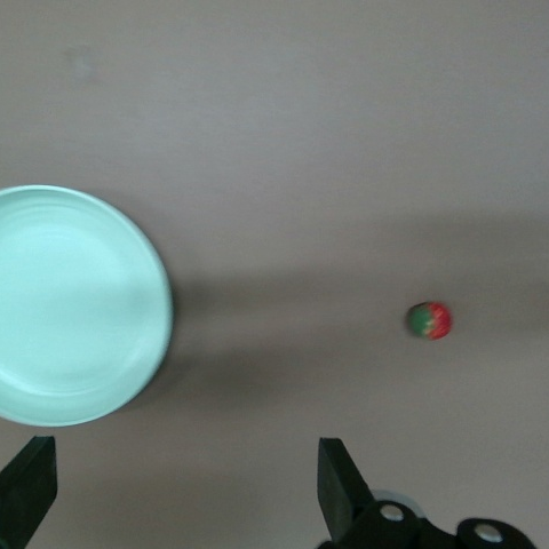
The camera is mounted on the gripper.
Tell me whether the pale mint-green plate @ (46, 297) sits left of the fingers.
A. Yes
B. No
A
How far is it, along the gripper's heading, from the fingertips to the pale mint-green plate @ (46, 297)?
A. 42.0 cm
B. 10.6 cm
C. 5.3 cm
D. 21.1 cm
D
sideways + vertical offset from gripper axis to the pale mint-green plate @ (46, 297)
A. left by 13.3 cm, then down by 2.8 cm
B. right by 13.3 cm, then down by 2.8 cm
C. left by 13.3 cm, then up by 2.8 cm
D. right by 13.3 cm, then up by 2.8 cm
C
